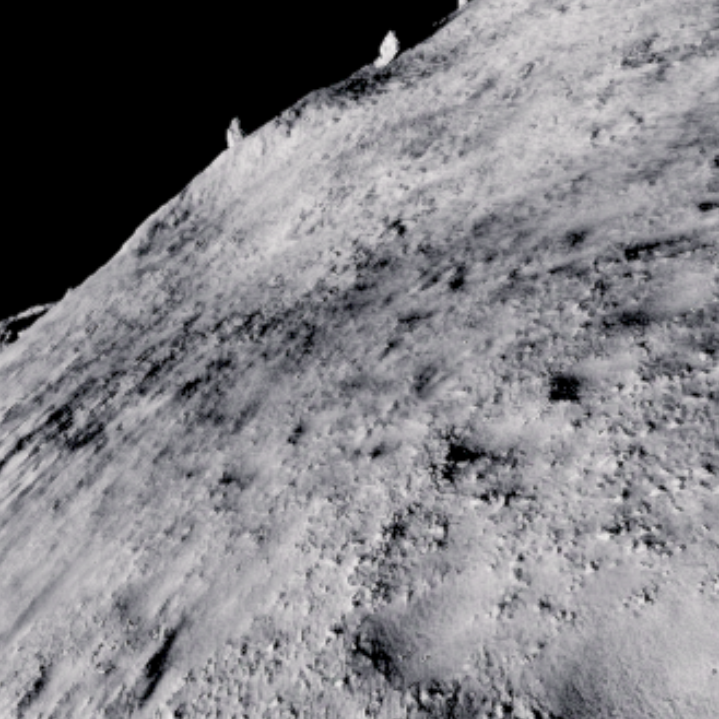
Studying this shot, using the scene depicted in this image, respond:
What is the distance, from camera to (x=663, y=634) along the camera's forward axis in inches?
118

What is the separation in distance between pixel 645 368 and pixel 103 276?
65341 mm

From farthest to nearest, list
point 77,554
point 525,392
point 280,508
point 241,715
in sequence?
point 77,554, point 280,508, point 525,392, point 241,715

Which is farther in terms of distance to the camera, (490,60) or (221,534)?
(490,60)

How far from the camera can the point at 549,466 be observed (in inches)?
195

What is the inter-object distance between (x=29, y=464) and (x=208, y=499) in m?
12.4

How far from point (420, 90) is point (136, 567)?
1937 inches

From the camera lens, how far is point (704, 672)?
270 cm

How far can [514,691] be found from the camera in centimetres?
320

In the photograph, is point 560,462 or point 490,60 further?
point 490,60

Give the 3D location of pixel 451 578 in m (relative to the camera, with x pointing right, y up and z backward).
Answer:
(0.60, -1.43, -4.36)

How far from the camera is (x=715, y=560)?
3.23 m

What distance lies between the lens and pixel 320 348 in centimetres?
1301

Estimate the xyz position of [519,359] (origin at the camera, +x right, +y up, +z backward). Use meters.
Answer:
(1.66, -0.04, -7.23)

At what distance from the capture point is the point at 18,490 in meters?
16.7

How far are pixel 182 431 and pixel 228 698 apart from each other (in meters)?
8.67

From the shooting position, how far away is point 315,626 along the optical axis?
4.77 m

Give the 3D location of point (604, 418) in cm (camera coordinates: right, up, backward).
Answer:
(185, -46, -514)

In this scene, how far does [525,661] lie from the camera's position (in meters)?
3.34

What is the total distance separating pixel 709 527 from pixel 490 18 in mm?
70610

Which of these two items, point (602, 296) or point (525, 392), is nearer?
point (525, 392)

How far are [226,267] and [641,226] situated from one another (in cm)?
3247

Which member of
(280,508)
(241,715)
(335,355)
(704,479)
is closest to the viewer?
(704,479)
